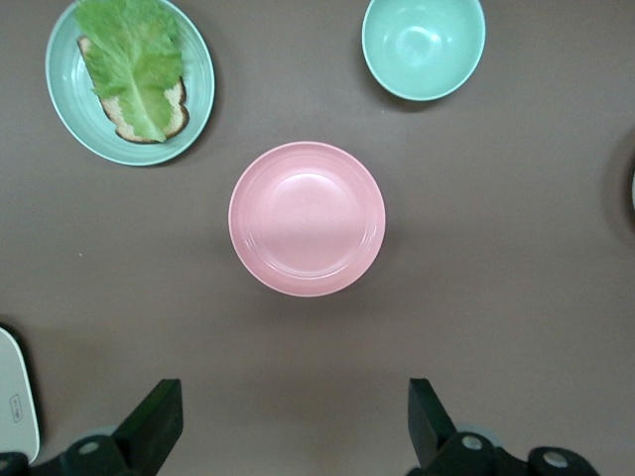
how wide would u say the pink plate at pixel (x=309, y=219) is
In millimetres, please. It measures about 199 mm.
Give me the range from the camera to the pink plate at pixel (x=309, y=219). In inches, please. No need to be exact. I'd say 20 in.
